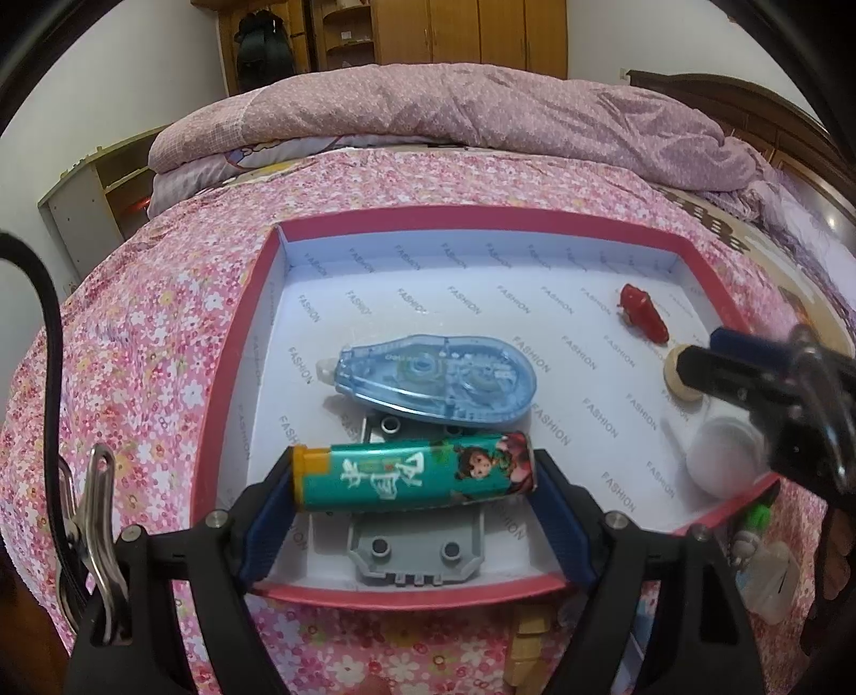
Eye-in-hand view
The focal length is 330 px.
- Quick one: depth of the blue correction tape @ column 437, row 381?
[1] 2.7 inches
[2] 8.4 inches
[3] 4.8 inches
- 3
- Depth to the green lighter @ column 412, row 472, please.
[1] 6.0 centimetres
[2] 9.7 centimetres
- 2
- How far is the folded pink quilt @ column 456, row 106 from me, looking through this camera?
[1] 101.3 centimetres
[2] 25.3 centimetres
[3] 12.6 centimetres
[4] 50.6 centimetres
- 4
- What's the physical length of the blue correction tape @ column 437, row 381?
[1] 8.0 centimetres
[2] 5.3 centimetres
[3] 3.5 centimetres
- 1
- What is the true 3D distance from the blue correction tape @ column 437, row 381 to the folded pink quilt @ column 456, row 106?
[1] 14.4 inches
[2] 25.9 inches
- 2
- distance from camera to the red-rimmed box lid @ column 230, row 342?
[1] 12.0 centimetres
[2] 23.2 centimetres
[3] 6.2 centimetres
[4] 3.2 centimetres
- 1
